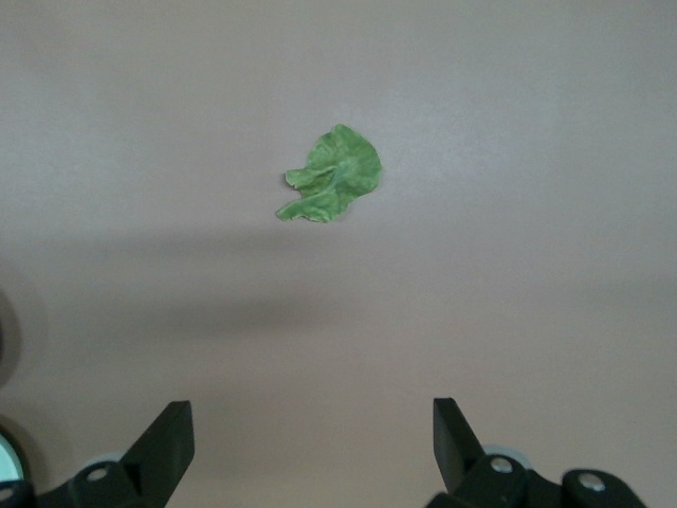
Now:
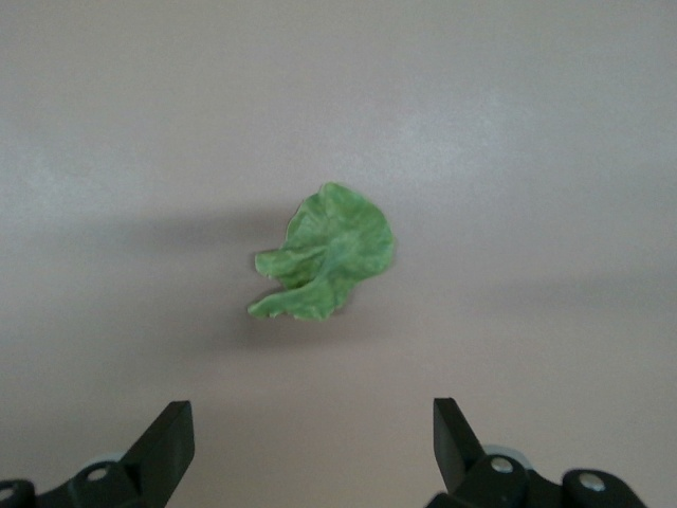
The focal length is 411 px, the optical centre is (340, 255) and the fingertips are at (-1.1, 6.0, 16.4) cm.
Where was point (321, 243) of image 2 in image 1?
[331, 164]
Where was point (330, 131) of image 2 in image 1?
[340, 89]
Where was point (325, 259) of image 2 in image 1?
[334, 175]
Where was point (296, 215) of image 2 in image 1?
[315, 146]
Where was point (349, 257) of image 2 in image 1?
[351, 175]
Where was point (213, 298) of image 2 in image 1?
[252, 204]
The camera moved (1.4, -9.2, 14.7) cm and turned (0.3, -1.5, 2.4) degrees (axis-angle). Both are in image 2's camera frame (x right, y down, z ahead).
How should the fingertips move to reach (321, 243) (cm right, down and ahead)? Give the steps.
Same point in image 1: (331, 164)
Lens distortion: small
Corrected for the turn = (331, 164) rotated by (-0.3, 1.5, -2.4) degrees = (338, 167)
Disparity in y = 167 - 243 = -76 px
Pixels from centre = 167 - 255 = -88 px
Depth = (focal length * move down - pixels from centre * move ahead) / disparity = (411 * (-9.2) - (-88) * 14.7) / (-76) = (-3781.2 - (-1293.6)) / (-76) = -2487.6 / (-76) = 32.7 cm
Right of the camera = (x - centre x) * depth / focal length = (321 - 340) * 32.7 / 411 = -1.5 cm
Down from the camera = (y - centre y) * depth / focal length = (243 - 255) * 32.7 / 411 = -1.0 cm
From the fingertips = (right, down, depth) - fingertips = (-1.5, -1.0, 32.7) - (-1.1, 6.0, 16.4) = (-0.4, -7.0, 16.3) cm
Would the fingertips close on that exact spot? no
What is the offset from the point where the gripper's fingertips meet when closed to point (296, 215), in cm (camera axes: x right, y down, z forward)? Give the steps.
Same point in image 1: (315, 146)
Lens distortion: small
Corrected for the turn = (315, 146) rotated by (-0.3, 1.5, -2.4) degrees = (321, 149)
Disparity in y = 149 - 215 = -66 px
Pixels from centre = 149 - 255 = -106 px
Depth = (focal length * move down - pixels from centre * move ahead) / disparity = (411 * (-9.2) - (-106) * 14.7) / (-66) = (-3781.2 - (-1558.2)) / (-66) = -2223 / (-66) = 33.7 cm
Right of the camera = (x - centre x) * depth / focal length = (296 - 340) * 33.7 / 411 = -3.6 cm
Down from the camera = (y - centre y) * depth / focal length = (215 - 255) * 33.7 / 411 = -3.3 cm
From the fingertips = (right, down, depth) - fingertips = (-3.6, -3.3, 33.7) - (-1.1, 6.0, 16.4) = (-2.5, -9.3, 17.3) cm
Would the fingertips close on that exact spot? no
